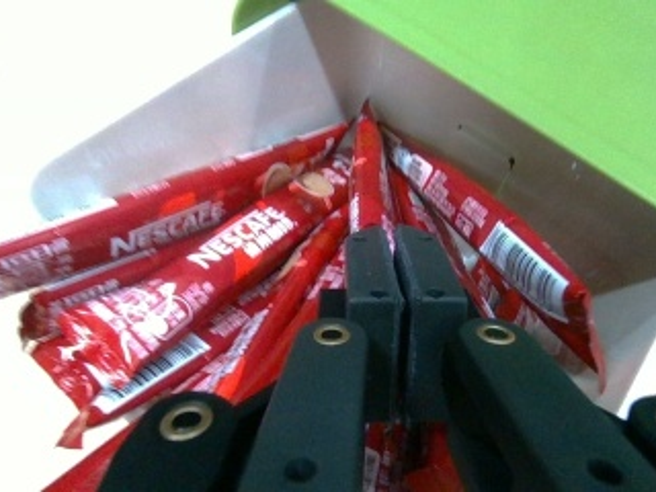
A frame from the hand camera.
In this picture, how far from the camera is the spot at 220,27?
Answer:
Roughly 327 mm.
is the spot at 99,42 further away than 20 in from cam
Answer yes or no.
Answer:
no
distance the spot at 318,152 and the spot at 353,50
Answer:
About 41 mm.
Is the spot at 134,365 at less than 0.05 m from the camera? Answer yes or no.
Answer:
no
